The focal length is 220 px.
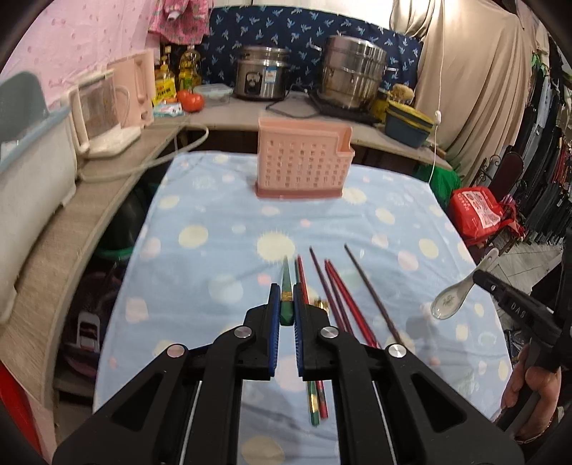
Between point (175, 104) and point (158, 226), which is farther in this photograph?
point (175, 104)

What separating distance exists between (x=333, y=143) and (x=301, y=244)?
0.615 feet

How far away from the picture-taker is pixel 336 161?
0.401 meters

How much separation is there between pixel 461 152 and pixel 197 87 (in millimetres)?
1557

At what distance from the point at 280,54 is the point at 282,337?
1.000 m

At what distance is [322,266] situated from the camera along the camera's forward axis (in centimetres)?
33.6

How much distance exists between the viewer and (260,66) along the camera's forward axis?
713 mm

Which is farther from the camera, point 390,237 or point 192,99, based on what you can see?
point 192,99

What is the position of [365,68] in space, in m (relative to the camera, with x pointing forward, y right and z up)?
(0.649, 0.310, 0.643)

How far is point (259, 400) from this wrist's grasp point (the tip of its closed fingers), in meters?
0.169

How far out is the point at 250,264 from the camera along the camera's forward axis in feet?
1.059

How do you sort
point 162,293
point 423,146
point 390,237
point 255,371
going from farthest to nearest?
point 423,146 > point 390,237 > point 162,293 > point 255,371

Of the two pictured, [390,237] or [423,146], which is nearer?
[390,237]

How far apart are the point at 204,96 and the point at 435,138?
4.092ft

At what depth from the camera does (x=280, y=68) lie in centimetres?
75.0

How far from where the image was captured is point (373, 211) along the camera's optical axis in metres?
0.449

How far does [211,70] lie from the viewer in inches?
37.14

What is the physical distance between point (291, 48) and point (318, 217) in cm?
103.9

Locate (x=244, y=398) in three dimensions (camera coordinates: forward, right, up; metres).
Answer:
(0.192, -0.047, -0.187)

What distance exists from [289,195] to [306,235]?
10.2cm

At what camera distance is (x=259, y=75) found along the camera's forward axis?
740 millimetres

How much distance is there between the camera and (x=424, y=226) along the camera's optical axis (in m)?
0.440

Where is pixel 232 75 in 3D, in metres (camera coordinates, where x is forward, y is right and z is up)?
(0.980, -0.300, 0.878)

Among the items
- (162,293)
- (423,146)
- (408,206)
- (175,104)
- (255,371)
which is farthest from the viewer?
(423,146)

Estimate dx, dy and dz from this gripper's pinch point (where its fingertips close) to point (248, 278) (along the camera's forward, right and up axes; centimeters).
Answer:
(17.5, -5.3, -3.2)

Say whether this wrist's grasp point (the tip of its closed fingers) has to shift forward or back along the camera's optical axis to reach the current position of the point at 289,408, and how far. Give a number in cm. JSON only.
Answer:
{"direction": "forward", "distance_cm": 5.9}

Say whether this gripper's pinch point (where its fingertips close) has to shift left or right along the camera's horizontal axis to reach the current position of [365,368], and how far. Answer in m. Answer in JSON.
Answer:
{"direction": "right", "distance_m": 0.024}
